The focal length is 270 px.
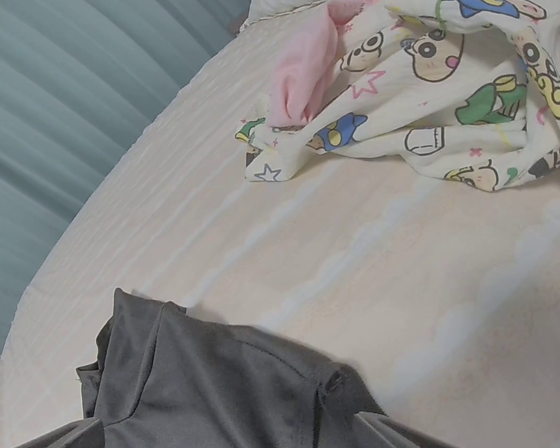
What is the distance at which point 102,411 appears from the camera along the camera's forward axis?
0.572 ft

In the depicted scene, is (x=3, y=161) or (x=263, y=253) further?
(x=3, y=161)

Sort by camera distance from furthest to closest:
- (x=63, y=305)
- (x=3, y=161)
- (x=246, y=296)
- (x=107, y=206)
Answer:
(x=3, y=161)
(x=107, y=206)
(x=63, y=305)
(x=246, y=296)

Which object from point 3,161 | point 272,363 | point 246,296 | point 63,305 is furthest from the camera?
point 3,161

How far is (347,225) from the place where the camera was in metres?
0.191

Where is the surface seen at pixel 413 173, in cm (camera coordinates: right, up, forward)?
(9.3, 3.7, 18.9)

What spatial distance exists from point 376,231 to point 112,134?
4.537 ft

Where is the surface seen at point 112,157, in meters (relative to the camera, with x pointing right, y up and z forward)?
(-0.808, 0.367, 1.210)

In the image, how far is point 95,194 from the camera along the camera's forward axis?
895mm

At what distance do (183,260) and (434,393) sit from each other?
0.797 ft

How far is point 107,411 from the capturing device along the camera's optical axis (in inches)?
6.85

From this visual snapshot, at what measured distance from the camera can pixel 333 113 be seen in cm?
19.8

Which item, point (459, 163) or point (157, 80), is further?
point (157, 80)

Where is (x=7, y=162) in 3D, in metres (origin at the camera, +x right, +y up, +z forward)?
(-1.282, 0.389, 0.931)

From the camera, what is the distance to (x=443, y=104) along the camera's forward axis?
0.523 feet

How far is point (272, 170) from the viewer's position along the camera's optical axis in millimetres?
266

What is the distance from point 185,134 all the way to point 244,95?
156mm

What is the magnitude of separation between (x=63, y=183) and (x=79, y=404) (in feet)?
4.337

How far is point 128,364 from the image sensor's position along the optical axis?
0.197 m

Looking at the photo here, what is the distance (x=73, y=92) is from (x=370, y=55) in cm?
136.2

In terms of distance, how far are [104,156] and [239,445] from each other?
1.441 metres

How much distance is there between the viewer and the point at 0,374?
0.550 m
